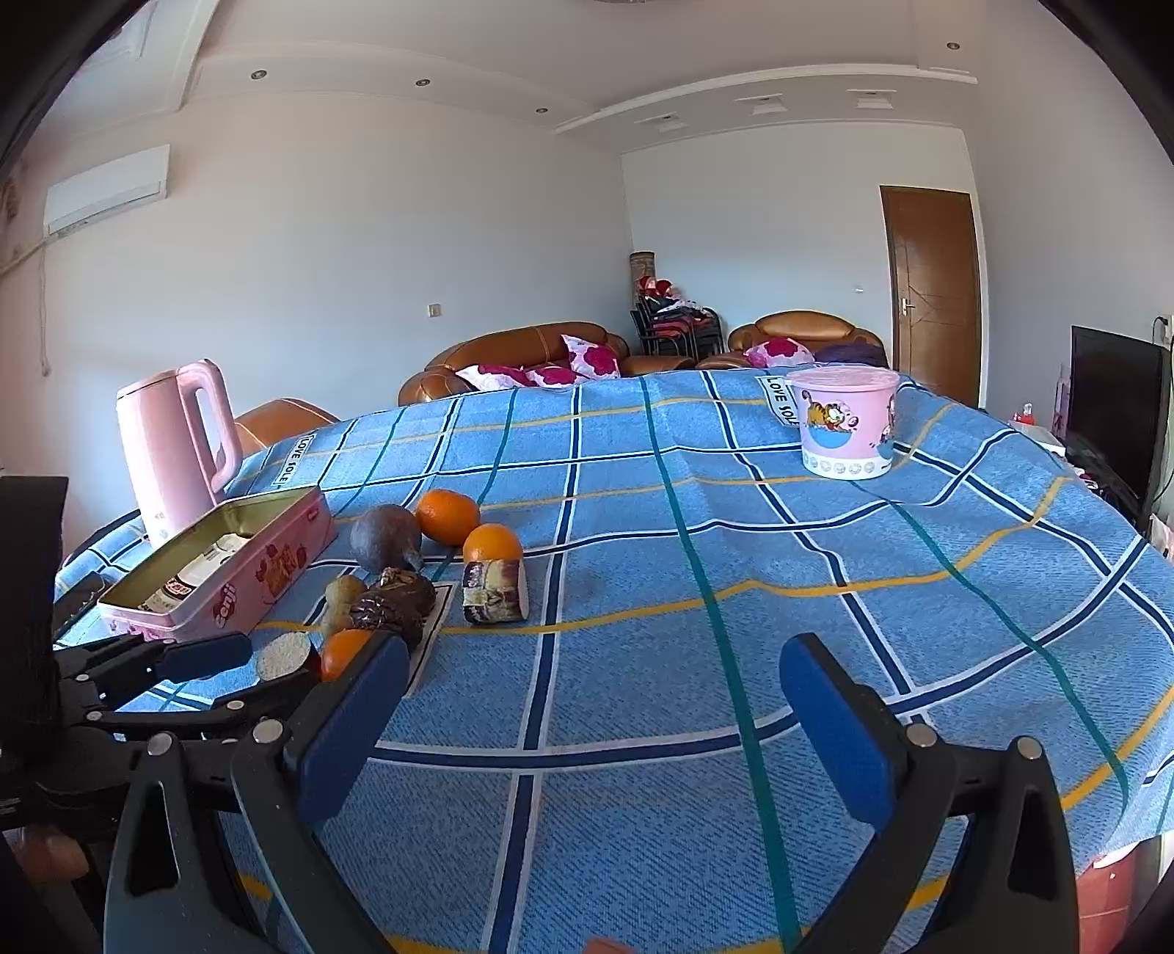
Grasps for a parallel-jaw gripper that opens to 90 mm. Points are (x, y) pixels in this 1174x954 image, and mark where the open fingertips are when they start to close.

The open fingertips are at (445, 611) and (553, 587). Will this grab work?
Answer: Yes

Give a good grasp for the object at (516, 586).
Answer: [[442, 612], [561, 598]]

